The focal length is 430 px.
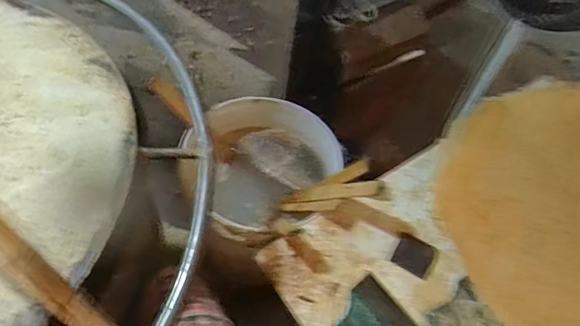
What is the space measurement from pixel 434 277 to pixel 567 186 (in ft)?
1.034

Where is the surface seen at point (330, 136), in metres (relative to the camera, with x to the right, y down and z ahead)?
(0.079, -0.052, 0.830)

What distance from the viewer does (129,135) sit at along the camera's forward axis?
0.533 m

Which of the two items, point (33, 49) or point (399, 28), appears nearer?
point (33, 49)

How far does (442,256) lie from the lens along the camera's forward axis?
0.687m

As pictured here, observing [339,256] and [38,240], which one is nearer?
[38,240]

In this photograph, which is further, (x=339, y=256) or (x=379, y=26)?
(x=379, y=26)

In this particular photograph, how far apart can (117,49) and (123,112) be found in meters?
0.507

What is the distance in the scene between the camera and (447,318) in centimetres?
61.9

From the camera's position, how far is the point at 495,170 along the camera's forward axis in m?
0.749

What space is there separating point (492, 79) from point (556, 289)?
1.898 ft

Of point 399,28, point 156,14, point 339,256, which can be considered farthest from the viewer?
point 399,28

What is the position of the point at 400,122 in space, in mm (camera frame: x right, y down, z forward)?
(399, -148, 1560)

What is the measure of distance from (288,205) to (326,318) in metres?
0.238

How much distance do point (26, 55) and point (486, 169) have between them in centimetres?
73.9

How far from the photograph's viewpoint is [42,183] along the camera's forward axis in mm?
484

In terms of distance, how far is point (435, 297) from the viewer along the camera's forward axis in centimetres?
66.0

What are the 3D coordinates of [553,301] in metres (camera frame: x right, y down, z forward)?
(0.399, 0.211, 0.657)

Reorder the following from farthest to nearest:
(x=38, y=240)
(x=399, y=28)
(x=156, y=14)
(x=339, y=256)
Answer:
(x=399, y=28)
(x=156, y=14)
(x=339, y=256)
(x=38, y=240)

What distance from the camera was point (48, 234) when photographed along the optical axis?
452 mm

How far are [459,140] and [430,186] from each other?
10.2 cm

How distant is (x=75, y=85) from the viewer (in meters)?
0.574

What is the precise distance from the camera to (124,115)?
55.1 centimetres
